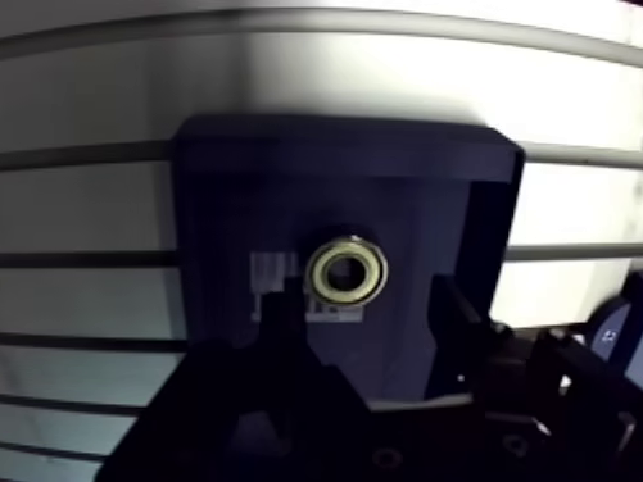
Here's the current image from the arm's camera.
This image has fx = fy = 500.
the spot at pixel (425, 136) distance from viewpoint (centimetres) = 17.1
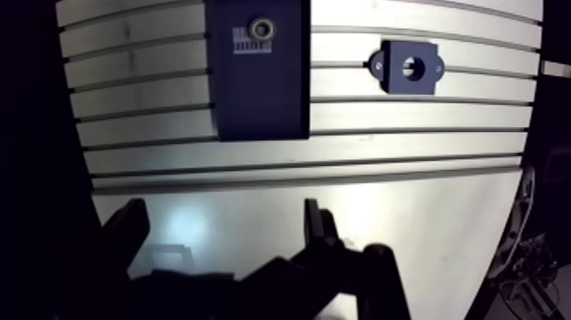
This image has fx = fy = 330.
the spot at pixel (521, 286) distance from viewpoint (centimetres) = 168.9
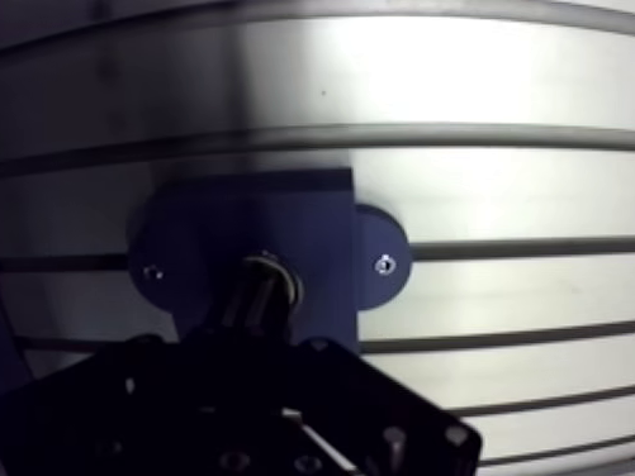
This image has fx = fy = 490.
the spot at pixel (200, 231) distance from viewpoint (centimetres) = 17.1
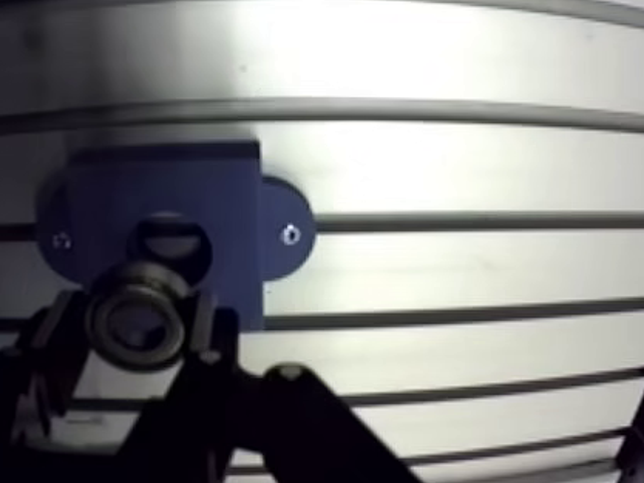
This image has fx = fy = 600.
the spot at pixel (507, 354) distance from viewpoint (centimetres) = 29.9
